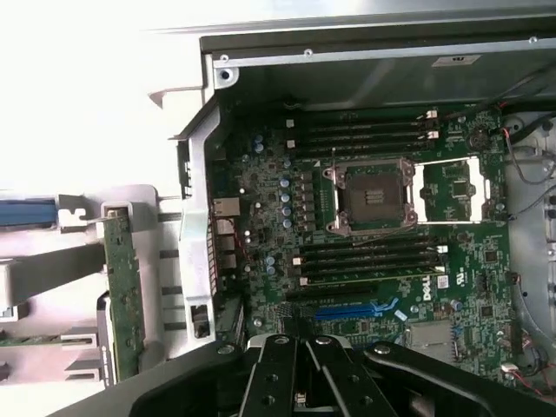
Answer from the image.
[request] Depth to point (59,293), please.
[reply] 36.2 centimetres
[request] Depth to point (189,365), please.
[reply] 9.2 centimetres
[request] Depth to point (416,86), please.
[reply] 30.0 centimetres
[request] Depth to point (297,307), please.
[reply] 35.5 centimetres
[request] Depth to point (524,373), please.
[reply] 36.2 centimetres
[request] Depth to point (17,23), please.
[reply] 36.1 centimetres
